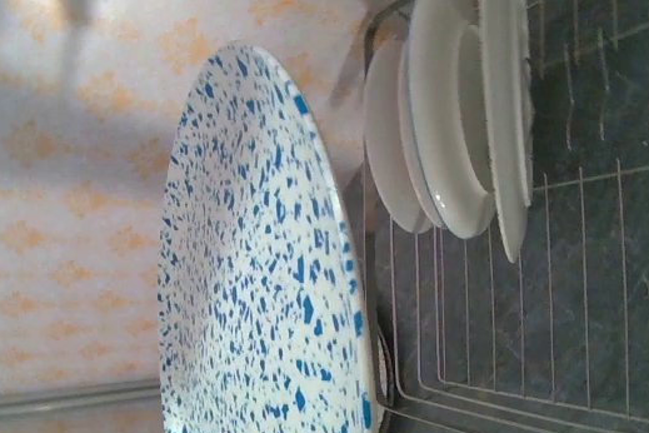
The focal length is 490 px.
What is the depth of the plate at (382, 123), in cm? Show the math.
True span ~ 15.3 cm
Edges: (376, 52), (405, 229)
Span in the image = sqrt((405 - 376)**2 + (229 - 52)**2) = 179 px
Distance from the camera = focal length * true span / span in the image = 490 * 15.3 / 179 = 41.9 cm
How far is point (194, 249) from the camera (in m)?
0.258
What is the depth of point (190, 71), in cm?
49.1
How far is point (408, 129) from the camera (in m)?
0.358
